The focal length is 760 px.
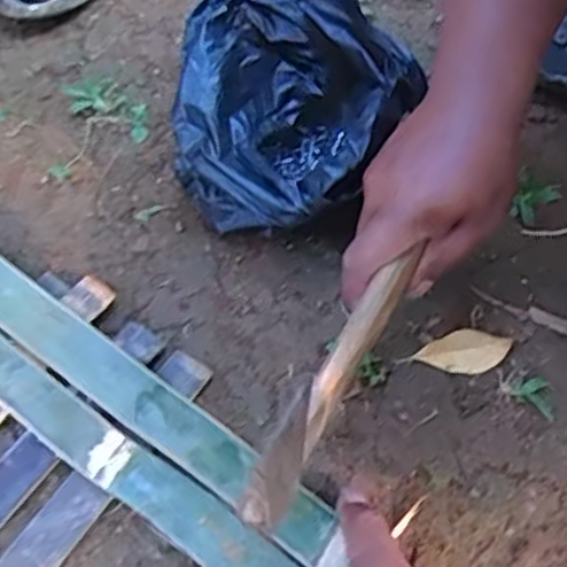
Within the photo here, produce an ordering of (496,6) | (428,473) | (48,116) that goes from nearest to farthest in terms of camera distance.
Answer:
(496,6) < (428,473) < (48,116)

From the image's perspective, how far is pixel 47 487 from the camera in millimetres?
472

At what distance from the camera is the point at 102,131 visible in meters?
0.629

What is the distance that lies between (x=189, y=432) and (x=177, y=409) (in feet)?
0.056

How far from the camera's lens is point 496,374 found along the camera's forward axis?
48.0 centimetres

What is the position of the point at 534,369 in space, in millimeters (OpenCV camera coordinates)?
(161, 54, 481)

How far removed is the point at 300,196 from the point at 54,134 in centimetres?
25.9

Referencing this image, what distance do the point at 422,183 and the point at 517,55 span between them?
0.288 feet

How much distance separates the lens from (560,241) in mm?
531

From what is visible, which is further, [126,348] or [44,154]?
[44,154]

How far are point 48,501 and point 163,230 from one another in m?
0.200

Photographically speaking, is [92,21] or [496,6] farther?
[92,21]

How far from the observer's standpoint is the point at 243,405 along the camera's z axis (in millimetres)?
491

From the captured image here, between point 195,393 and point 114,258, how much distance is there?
5.20 inches

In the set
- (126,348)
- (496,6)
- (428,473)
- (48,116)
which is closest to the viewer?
(496,6)

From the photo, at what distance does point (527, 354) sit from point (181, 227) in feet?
0.855

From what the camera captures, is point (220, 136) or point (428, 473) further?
point (220, 136)

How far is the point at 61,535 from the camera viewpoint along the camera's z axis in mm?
450

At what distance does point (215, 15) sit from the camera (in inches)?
20.39

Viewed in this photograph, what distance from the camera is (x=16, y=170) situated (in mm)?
621

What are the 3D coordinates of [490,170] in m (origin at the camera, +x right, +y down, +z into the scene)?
(0.115, -0.063, 0.409)

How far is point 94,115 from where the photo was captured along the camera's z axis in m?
0.635

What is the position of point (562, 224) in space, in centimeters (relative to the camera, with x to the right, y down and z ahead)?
(20.4, -4.3, 53.7)
